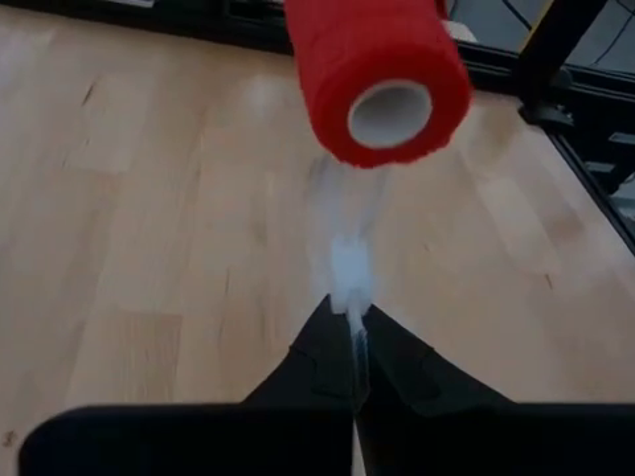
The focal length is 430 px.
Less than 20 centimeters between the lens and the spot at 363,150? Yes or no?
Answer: Yes.
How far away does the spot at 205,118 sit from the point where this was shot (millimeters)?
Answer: 324
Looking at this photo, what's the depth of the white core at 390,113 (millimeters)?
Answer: 106
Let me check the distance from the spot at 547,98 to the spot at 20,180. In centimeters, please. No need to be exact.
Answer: 50
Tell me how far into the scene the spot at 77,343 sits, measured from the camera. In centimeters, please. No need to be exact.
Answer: 19
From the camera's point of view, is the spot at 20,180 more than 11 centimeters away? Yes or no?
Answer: Yes.
